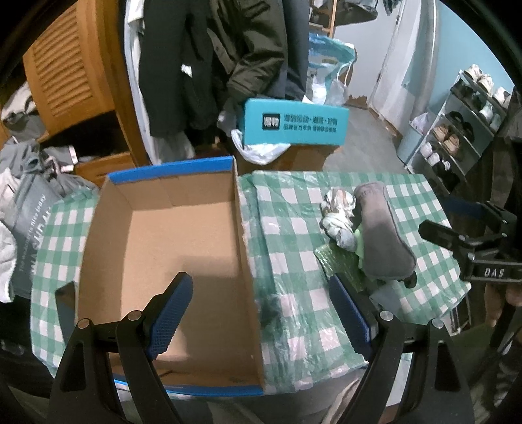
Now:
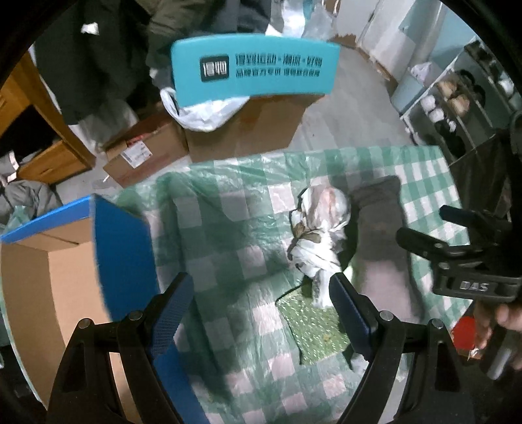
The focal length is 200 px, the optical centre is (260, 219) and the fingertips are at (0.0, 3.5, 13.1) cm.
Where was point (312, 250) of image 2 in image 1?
[334, 216]
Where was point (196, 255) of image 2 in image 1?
[268, 215]
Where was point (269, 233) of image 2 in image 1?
[308, 212]
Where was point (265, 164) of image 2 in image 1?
[305, 176]
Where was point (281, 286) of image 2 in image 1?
[316, 242]
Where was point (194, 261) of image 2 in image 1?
[266, 217]
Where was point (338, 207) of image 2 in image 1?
[347, 199]
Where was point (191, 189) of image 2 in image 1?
[265, 182]
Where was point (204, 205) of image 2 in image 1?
[272, 191]
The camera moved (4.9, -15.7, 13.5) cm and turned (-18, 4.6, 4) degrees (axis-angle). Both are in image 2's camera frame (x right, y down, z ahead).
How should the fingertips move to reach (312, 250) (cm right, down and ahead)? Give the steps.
Match in image 1: (334, 216)
Lens distortion: small
Corrected for the turn = (334, 216) rotated by (18, -4.6, -4) degrees = (317, 147)
Disparity in y = 147 - 250 = -103 px
Pixels from centre = 147 - 219 = -72 px
Depth = (focal length * move down - pixels from centre * move ahead) / disparity = (200 * (-15.7) - (-72) * 13.5) / (-103) = (-3140 - (-972)) / (-103) = -2168 / (-103) = 21.0 cm
Right of the camera: about 5.7 cm
Down from the camera: about 3.3 cm
Offset = (right, down, depth) - fingertips = (5.7, 3.3, 21.0) - (0.0, 3.5, 13.1) = (5.7, -0.2, 7.9) cm
Between the fingers? no
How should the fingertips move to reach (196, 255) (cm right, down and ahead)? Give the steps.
Match in image 1: (268, 215)
Lens distortion: small
Corrected for the turn = (268, 215) rotated by (18, -4.6, -4) degrees = (249, 150)
Disparity in y = 150 - 255 = -105 px
Pixels from centre = 150 - 219 = -69 px
Depth = (focal length * move down - pixels from centre * move ahead) / disparity = (200 * (-15.7) - (-69) * 13.5) / (-105) = (-3140 - (-931.5)) / (-105) = -2208.5 / (-105) = 21.0 cm
Right of the camera: about -6.9 cm
Down from the camera: about 3.9 cm
Offset = (right, down, depth) - fingertips = (-6.9, 3.9, 21.0) - (0.0, 3.5, 13.1) = (-6.9, 0.4, 7.9) cm
Between the fingers? no
